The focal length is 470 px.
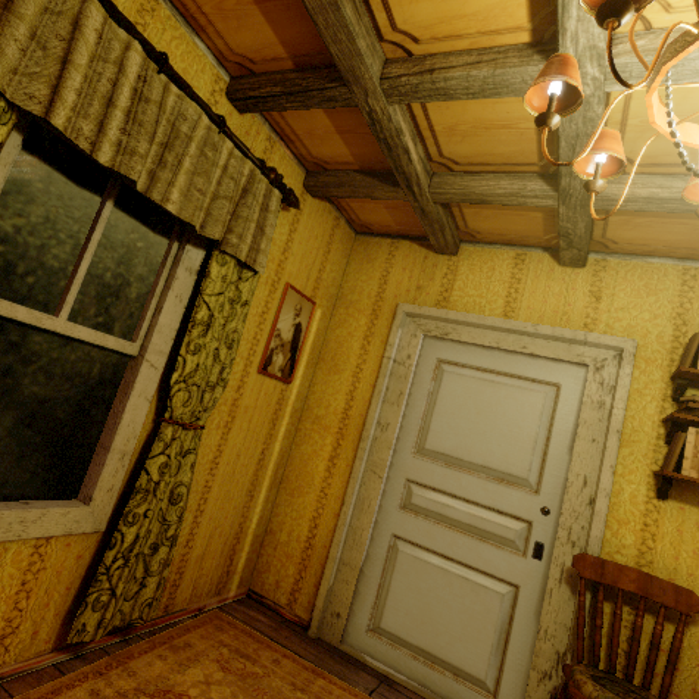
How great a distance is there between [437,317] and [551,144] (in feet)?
4.65

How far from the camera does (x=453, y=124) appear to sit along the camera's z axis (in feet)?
7.46

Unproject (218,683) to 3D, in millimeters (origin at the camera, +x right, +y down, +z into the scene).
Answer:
(-651, 1632, 2378)

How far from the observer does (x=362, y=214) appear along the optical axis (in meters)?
3.54

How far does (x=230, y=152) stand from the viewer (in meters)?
2.24

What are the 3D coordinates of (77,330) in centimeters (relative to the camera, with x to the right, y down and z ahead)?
(-117, -9, 196)

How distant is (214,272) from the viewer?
238cm

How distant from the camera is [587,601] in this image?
8.79 feet

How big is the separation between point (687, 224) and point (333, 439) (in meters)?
2.54

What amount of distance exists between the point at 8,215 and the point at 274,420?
2.10 m

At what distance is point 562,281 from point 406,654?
2578 mm

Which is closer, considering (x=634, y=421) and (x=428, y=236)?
(x=634, y=421)

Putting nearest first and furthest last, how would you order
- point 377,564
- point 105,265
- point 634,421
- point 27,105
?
point 27,105 → point 105,265 → point 634,421 → point 377,564

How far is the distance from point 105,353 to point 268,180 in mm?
1253

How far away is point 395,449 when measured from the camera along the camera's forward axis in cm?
339

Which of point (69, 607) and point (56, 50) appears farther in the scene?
point (69, 607)

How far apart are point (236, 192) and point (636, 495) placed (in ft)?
8.95

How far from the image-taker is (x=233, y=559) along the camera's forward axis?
326 centimetres

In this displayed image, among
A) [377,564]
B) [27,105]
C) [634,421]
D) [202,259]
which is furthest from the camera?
[377,564]

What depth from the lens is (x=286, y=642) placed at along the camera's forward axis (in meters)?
3.03

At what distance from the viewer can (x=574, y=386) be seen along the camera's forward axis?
3049 mm

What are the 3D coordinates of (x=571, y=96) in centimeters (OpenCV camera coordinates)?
(63, -73, 134)

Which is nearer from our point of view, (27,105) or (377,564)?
(27,105)
